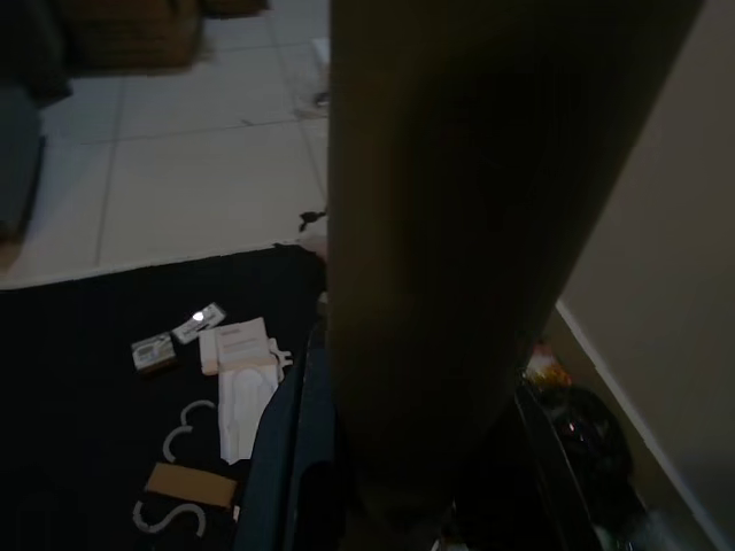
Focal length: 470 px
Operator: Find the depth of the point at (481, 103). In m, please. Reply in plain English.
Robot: From where the picture was taken, the point at (481, 103) is about 0.046 meters away.
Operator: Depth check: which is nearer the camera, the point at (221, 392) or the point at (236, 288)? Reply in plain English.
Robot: Comparing the point at (221, 392) with the point at (236, 288), the nearer to the camera is the point at (221, 392).
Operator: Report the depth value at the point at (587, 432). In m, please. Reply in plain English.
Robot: The depth of the point at (587, 432) is 0.693 meters.
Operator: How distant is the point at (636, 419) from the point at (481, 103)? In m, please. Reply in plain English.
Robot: Taking depth into account, the point at (481, 103) and the point at (636, 419) are 0.769 meters apart.
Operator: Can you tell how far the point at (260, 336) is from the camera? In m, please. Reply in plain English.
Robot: Along the camera's viewing axis, the point at (260, 336) is 0.812 meters out.
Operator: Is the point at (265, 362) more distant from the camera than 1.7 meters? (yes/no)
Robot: no
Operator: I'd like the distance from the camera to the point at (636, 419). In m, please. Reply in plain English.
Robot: From the lens, the point at (636, 419) is about 0.672 meters away.
